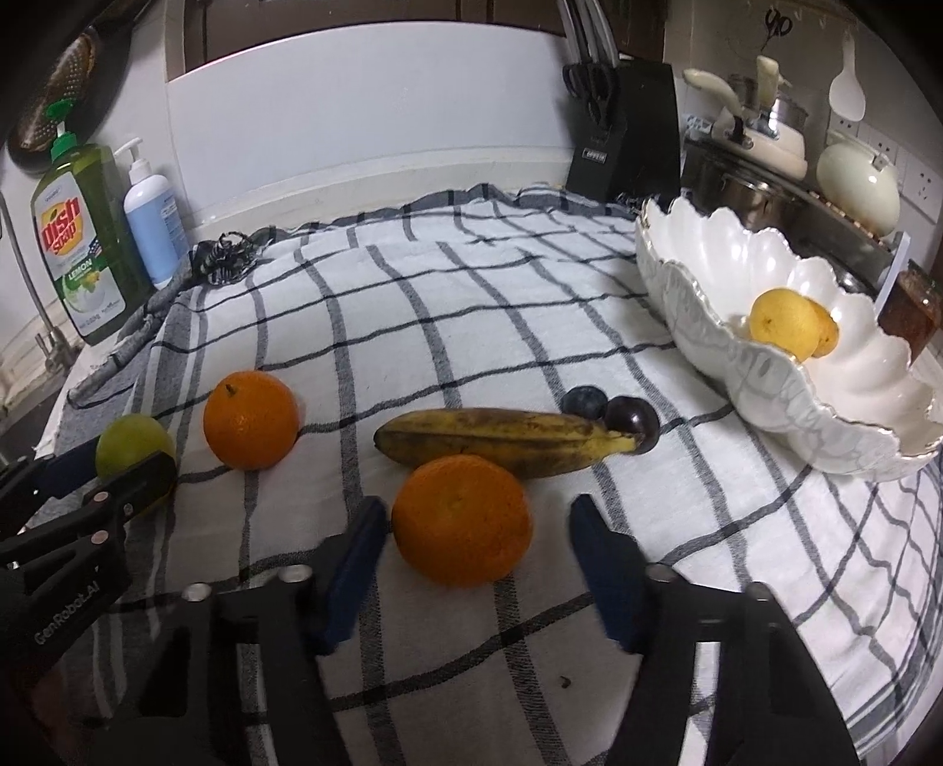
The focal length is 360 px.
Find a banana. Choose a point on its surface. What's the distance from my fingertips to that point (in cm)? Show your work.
Where the fingertips would meet: pixel (479, 505), depth: about 12.9 cm
Banana: pixel (535, 445), depth: about 13.2 cm
Ahead = object depth - fingertip depth = 13.2 - 12.9 = 0.3 cm
Right of the fingertips: about 2.0 cm
Down from the fingertips: about -2.2 cm
Straight-line distance = sqrt(ahead^2 + right^2 + down^2) = sqrt(0.3^2 + 2.0^2 + (-2.2)^2) = 3.0 cm
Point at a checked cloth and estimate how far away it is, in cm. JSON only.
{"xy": [479, 296], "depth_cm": 24.3}
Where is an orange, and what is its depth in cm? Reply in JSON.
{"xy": [463, 528], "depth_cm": 10.1}
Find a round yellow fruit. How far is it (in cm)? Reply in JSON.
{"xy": [784, 320], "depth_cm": 16.6}
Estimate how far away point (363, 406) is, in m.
0.176
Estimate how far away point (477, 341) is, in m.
0.210
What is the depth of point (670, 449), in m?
0.158
